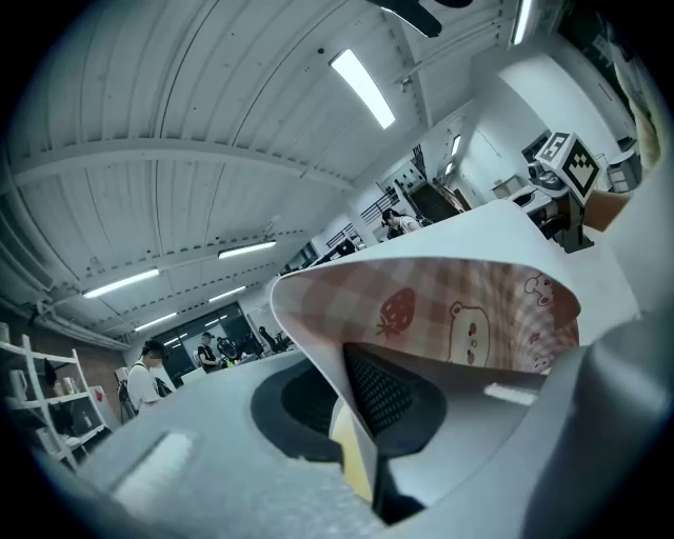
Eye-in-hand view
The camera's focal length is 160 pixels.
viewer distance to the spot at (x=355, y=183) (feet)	9.7
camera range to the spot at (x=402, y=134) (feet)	7.1
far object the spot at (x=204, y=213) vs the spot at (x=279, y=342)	spot at (x=279, y=342)
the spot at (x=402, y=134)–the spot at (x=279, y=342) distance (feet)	17.3
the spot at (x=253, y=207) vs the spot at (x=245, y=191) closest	spot at (x=245, y=191)
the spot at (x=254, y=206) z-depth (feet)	7.0
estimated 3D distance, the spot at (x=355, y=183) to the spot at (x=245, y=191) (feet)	6.8
